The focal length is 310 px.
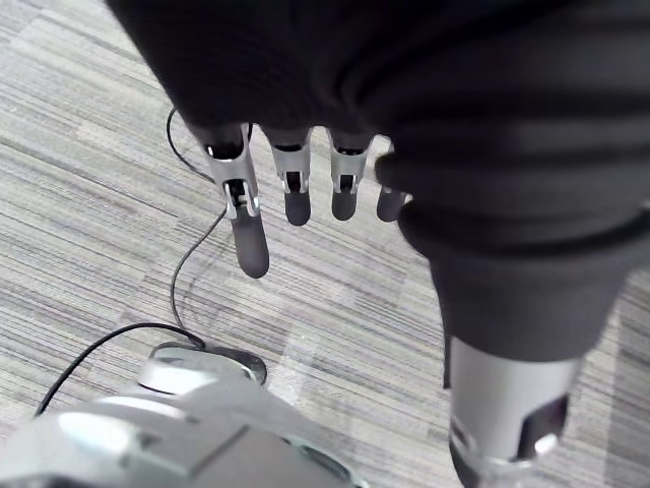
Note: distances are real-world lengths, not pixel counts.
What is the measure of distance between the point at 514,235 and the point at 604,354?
983 mm

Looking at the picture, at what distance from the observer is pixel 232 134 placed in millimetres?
109

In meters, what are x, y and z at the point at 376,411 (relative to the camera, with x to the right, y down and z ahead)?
(0.082, 0.304, 0.590)

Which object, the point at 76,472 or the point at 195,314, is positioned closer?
the point at 76,472

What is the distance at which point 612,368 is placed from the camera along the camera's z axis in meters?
0.753

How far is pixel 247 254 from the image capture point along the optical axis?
152 millimetres

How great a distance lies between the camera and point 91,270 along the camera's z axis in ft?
1.716

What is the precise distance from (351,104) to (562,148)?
4.0 cm

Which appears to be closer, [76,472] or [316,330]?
[76,472]

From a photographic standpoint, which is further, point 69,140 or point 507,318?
point 69,140

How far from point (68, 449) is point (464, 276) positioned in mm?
182

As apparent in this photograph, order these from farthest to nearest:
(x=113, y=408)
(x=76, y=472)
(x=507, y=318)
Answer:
(x=113, y=408) → (x=76, y=472) → (x=507, y=318)

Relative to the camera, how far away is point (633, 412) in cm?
74.1

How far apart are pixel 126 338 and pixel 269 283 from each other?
25.1cm

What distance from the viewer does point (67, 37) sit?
595 mm

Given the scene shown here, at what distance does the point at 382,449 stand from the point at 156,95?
2.684 ft

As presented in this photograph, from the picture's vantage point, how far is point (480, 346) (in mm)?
69

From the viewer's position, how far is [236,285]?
57.5 cm

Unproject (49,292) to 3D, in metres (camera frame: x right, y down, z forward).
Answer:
(-0.468, 0.065, 0.502)

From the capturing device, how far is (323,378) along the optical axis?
57.8 cm

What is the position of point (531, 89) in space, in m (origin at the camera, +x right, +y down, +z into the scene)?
(0.029, -0.023, 0.044)

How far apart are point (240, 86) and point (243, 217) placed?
2.78 inches

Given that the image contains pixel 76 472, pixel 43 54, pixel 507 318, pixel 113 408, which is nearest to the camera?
pixel 507 318
